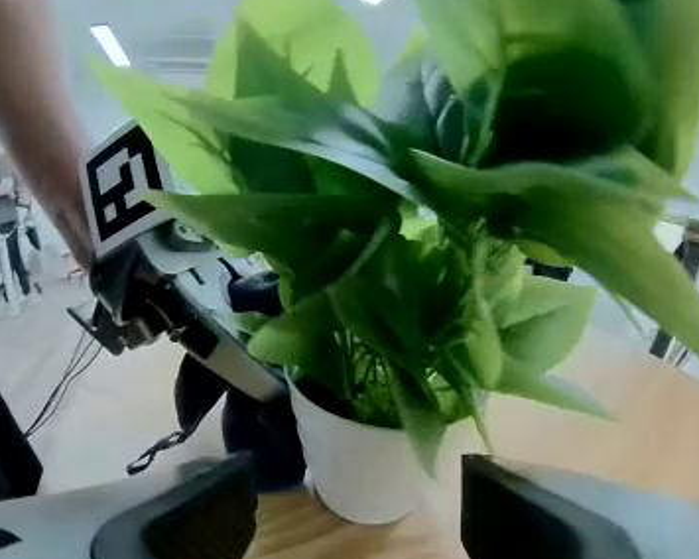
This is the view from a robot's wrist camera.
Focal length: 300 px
the small white pot located at (363,461) z distance from camera (m):
0.146
farther from camera (the surface at (166,284) vs the surface at (184,487)):
surface at (166,284)
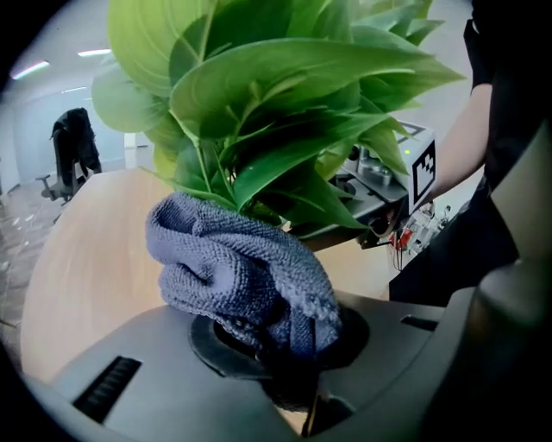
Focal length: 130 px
the surface at (262,231) z distance from camera (m):
0.077
